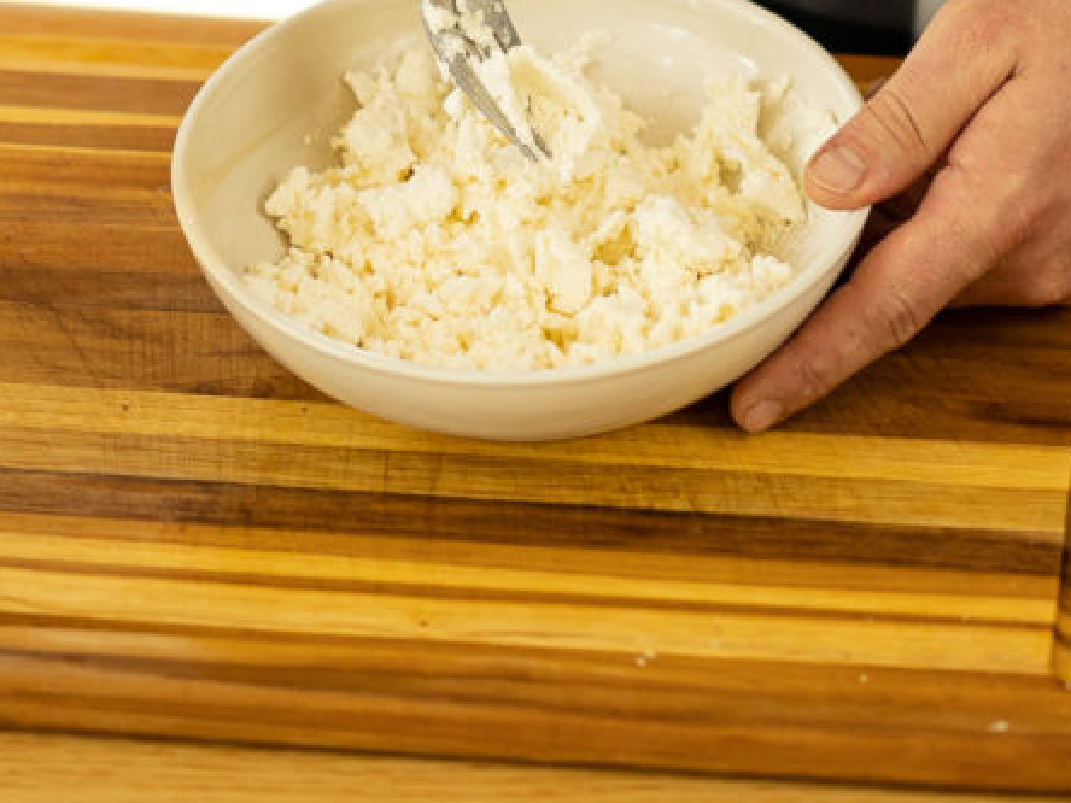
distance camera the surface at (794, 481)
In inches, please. 41in
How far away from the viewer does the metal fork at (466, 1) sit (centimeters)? 111cm
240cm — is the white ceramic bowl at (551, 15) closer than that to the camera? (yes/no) yes
